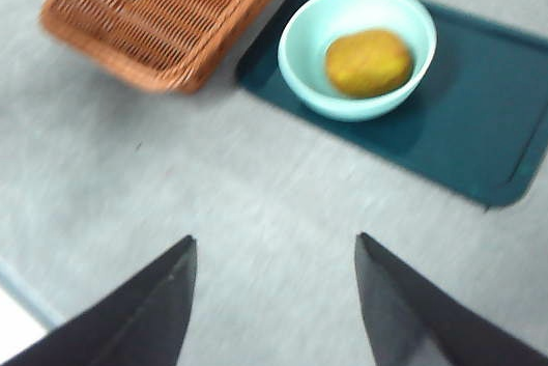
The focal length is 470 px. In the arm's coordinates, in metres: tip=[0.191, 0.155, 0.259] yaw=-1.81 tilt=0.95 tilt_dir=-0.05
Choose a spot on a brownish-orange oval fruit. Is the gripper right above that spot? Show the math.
Brownish-orange oval fruit: pixel (369, 61)
Where the gripper would land: (359, 358)
Error right in the picture ≈ 0.032 m
Error up in the picture ≈ 0.208 m
Picture right, in the arm's axes = (cos(yaw), sin(yaw)) = (cos(-1.81), sin(-1.81)) = (-0.237, -0.972)
Picture up, in the arm's axes = (-sin(yaw), cos(yaw)) = (0.972, -0.237)
Move = error right · picture right + error up · picture up = 0.032 · (-0.237, -0.972) + 0.208 · (0.972, -0.237) = (0.195, -0.080) m
New position = tip + move = (0.191, 0.155) + (0.195, -0.080) = (0.386, 0.075) m
Distance to move = √(0.195² + (-0.080)²) = 0.211 m
Lined up (within 0.02 m)? 0.211 ≥ 0.02, so no
